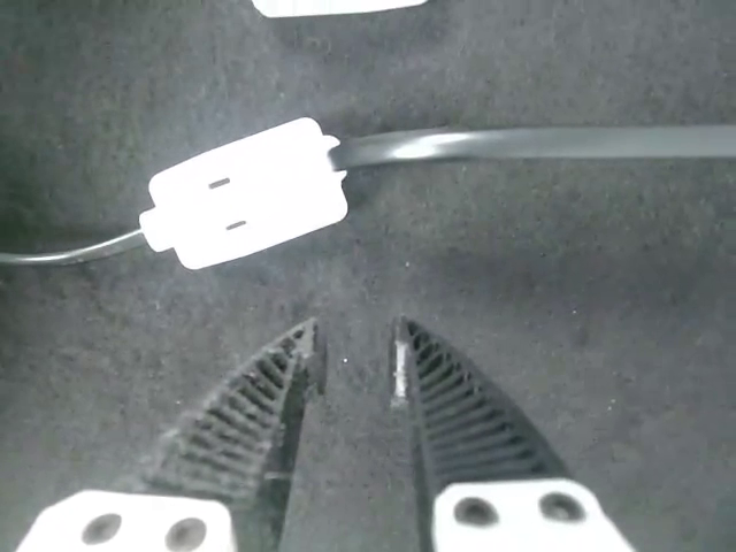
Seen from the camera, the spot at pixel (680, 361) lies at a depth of 17.3 centimeters.
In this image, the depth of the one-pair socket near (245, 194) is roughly 13.8 centimeters.
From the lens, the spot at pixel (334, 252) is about 16.4 centimeters away.
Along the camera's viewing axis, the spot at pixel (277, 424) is 9.6 centimeters out.
